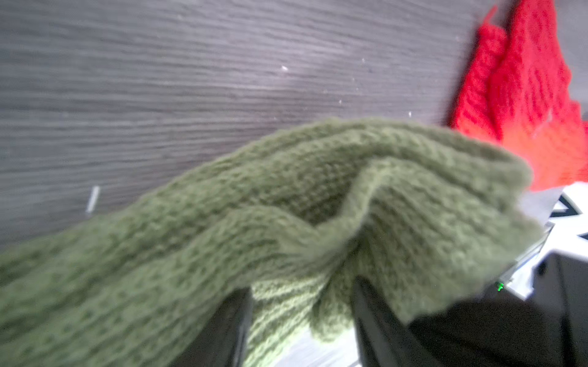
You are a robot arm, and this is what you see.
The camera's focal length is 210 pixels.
Query: is the spot at 265,35 nearer to camera compared to the spot at 505,27
(1) No (2) Yes
Result: 2
Query: Which is closer to where the photo was taken from, the spot at 126,172 or the spot at 515,77?
(1) the spot at 126,172 (2) the spot at 515,77
Result: 1
Query: please estimate depth for the spot at 391,315
(1) 7 cm (2) 11 cm
Result: 1
Query: How far apart, point to point, are the spot at 412,336 and the spot at 126,172?
(1) 6 cm (2) 18 cm (3) 30 cm (4) 10 cm
Result: 4
